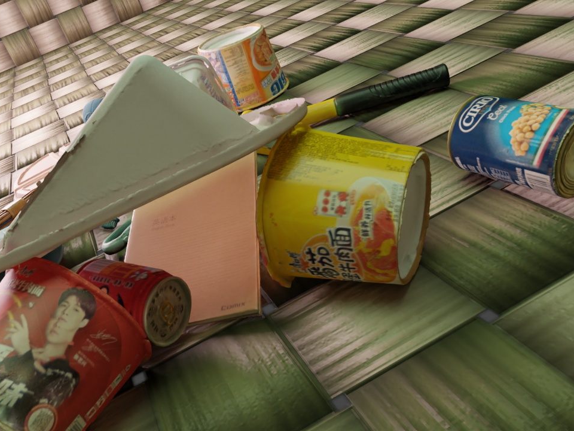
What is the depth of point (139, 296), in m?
0.451
